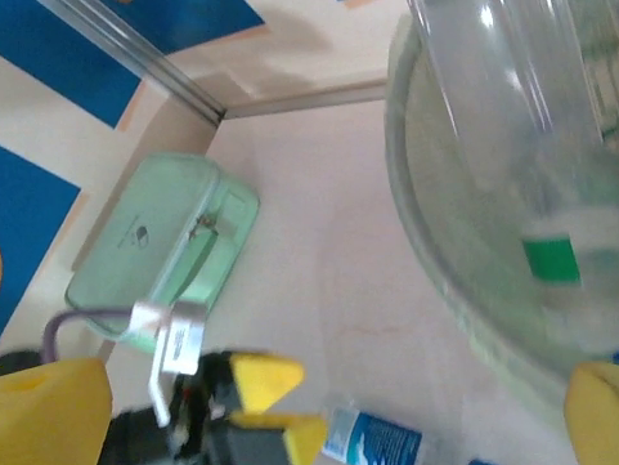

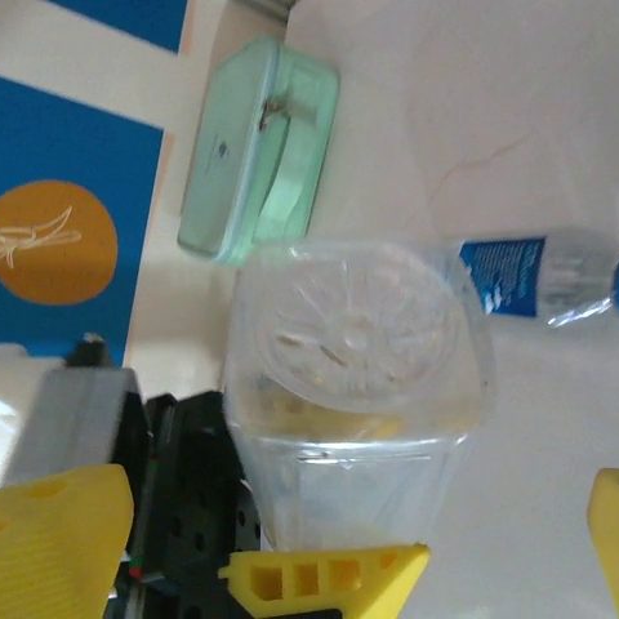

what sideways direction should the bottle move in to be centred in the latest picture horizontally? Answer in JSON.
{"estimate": "left"}
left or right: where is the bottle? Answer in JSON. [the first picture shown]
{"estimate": "right"}
